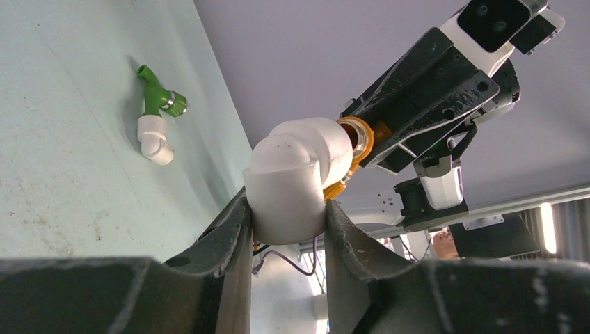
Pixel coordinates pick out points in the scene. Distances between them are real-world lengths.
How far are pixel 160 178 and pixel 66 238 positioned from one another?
0.533ft

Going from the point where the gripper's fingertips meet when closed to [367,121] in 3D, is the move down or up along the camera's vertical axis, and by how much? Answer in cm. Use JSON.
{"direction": "up", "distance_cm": 5.2}

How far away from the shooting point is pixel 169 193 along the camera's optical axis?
45.8 centimetres

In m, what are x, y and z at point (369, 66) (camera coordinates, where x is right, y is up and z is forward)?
(0.189, 0.263, 0.775)

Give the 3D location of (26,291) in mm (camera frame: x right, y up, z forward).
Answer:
(-28, -13, 31)

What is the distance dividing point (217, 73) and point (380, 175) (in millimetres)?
514

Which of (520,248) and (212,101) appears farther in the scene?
(520,248)

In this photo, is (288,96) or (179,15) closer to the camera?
(179,15)

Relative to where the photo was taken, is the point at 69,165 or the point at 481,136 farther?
the point at 481,136

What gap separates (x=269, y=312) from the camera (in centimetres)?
65.7

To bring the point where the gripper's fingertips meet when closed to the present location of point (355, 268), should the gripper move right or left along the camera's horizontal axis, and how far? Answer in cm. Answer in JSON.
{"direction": "right", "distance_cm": 1.7}

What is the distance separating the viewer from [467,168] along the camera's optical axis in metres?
0.809

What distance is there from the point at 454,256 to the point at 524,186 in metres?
0.295

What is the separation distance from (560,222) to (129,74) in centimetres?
368.1

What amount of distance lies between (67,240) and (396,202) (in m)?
0.509

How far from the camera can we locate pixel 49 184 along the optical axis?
0.294 m

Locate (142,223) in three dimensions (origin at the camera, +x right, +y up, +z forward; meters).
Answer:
(-0.204, -0.073, 0.392)

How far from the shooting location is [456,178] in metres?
0.456

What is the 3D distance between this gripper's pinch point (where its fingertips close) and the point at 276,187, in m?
0.035

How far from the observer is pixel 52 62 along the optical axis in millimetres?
331

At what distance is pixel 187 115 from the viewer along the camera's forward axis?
0.563 m

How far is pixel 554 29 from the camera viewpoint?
21.2 cm

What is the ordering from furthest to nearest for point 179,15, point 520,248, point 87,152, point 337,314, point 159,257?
point 520,248 > point 179,15 > point 159,257 > point 87,152 > point 337,314

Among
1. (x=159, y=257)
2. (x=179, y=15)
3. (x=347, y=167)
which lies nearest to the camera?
(x=347, y=167)

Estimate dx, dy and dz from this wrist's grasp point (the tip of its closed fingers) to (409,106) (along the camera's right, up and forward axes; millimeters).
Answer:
(95, 68, 97)

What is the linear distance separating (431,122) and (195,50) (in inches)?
23.52

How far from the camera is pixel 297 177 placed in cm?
11.6
